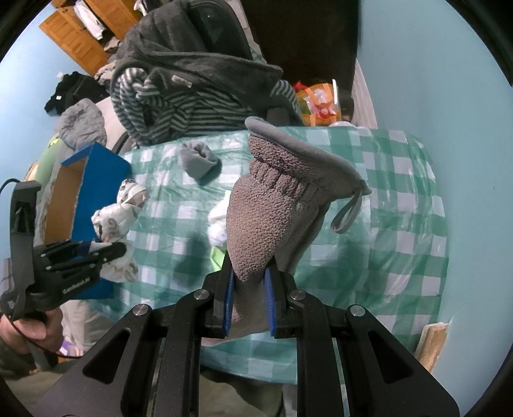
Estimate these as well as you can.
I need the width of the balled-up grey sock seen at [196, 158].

Around 5.2 cm.

